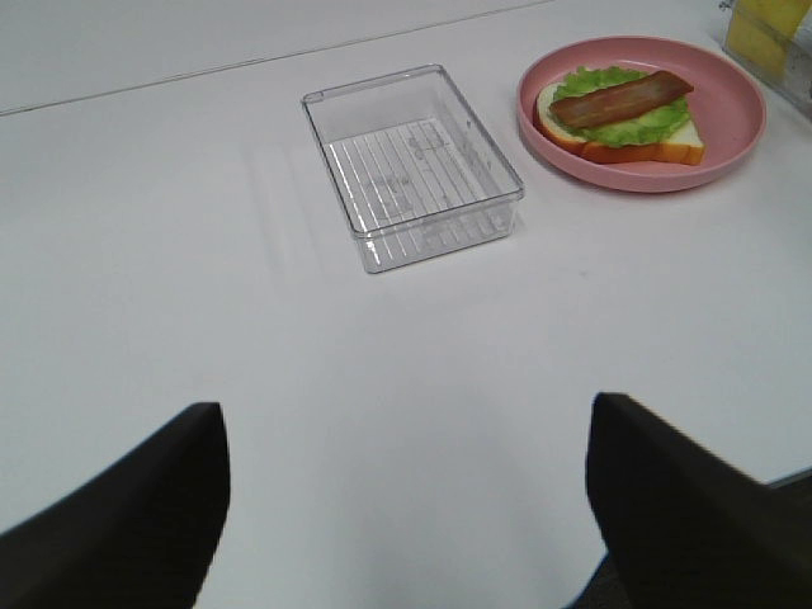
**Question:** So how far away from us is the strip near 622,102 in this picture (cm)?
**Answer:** 54.8 centimeters or so.

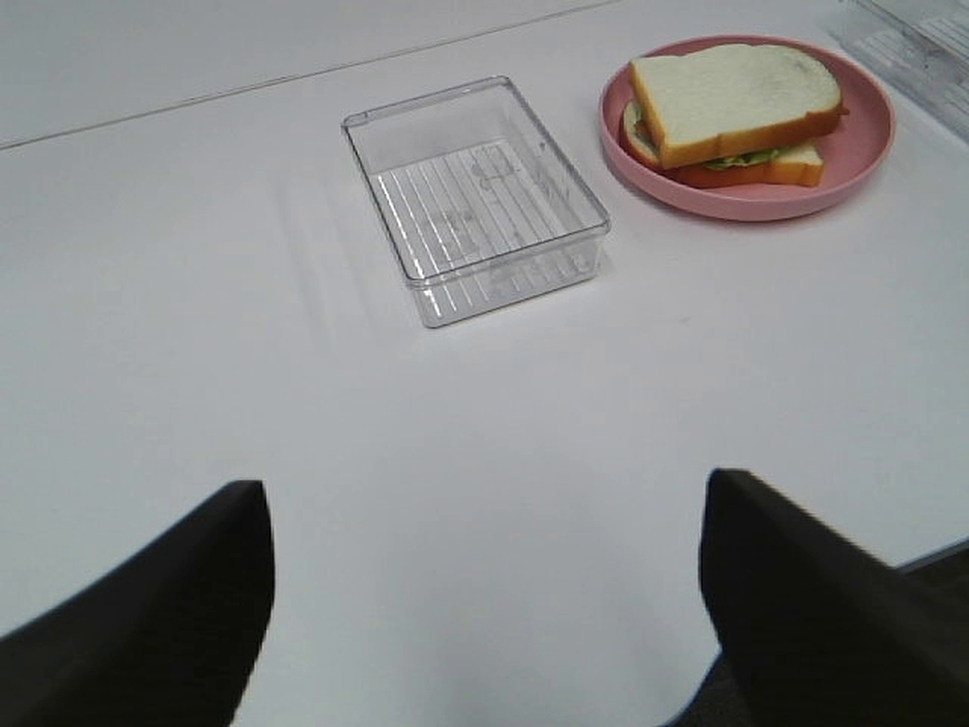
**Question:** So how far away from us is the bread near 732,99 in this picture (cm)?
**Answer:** 52.2 centimeters or so.

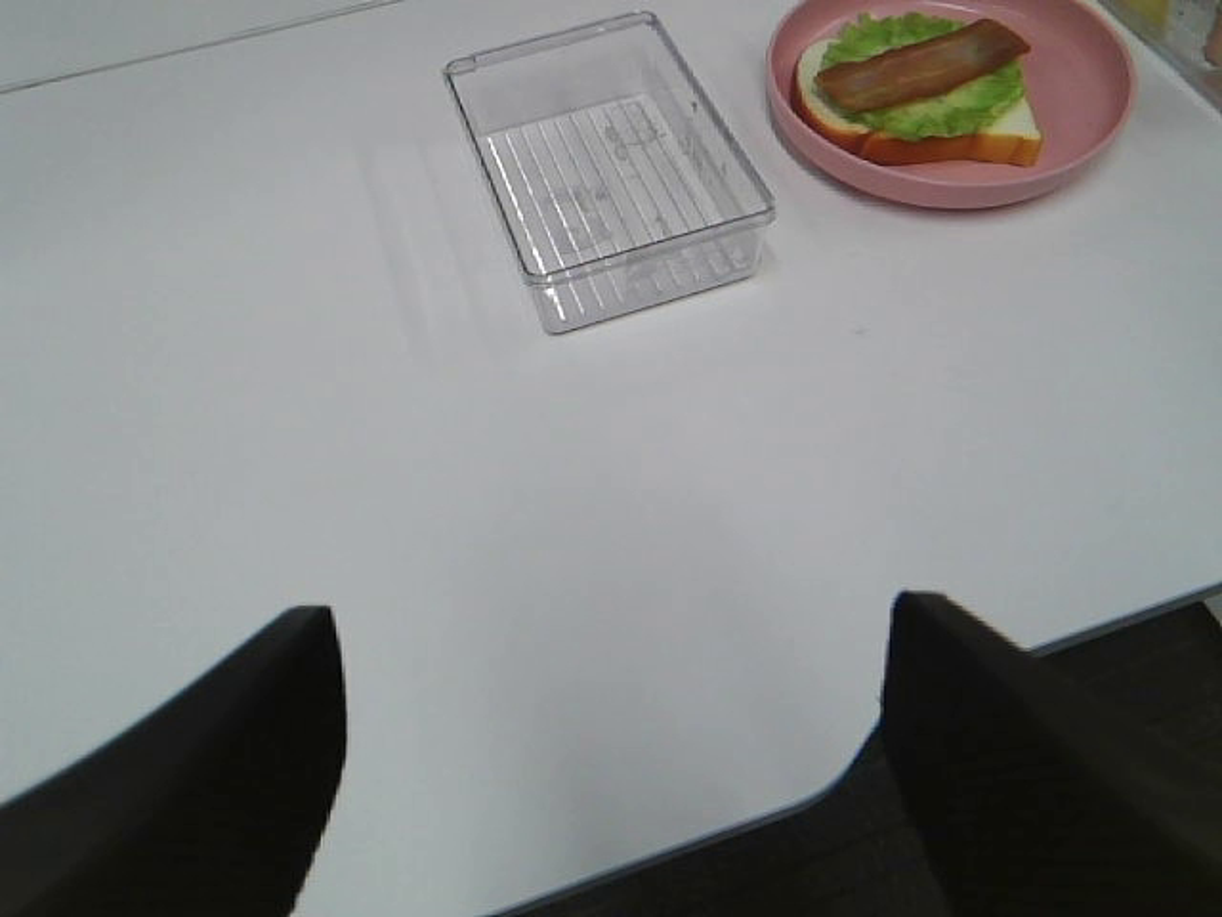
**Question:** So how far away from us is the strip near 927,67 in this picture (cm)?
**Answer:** 55.0 centimeters or so.

